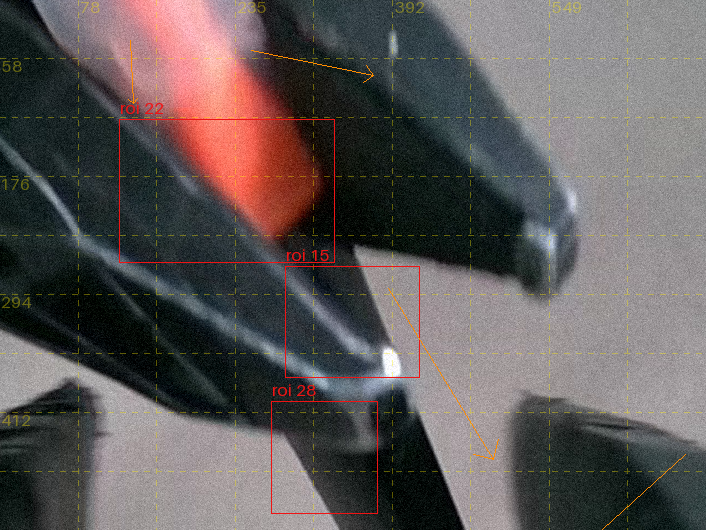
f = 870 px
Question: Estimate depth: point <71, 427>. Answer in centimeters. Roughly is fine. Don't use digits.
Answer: Nine centimetres.

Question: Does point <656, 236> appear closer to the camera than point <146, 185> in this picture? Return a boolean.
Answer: False

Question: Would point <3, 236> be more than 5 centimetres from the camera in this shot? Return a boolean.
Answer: True

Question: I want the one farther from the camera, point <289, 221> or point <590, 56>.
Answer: Point <590, 56>.

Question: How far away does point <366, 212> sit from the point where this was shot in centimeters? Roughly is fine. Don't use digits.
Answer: Seven centimetres.

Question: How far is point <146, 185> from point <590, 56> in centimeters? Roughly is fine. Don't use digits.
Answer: Eighteen centimetres.

